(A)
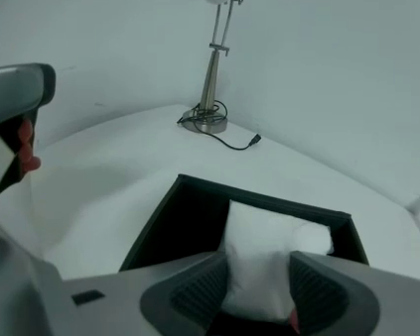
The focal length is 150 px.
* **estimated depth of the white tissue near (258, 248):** 104 mm
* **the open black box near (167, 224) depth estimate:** 140 mm
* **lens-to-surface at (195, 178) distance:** 155 mm
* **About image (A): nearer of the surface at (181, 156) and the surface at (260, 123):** the surface at (181, 156)
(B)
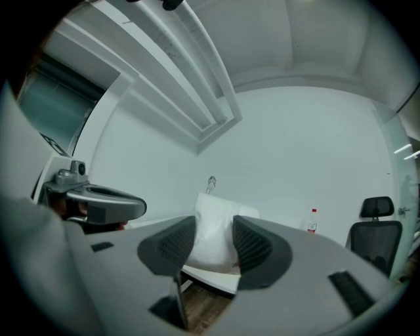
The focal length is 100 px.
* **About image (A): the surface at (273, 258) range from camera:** 96 mm
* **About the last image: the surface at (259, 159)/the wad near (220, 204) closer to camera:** the wad near (220, 204)
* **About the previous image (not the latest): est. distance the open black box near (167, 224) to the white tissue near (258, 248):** 86 mm
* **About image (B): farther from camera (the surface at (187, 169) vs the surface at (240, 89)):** the surface at (240, 89)
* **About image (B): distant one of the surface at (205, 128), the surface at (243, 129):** the surface at (205, 128)
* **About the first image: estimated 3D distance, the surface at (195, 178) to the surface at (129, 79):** 575 mm
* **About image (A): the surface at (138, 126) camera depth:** 486 mm
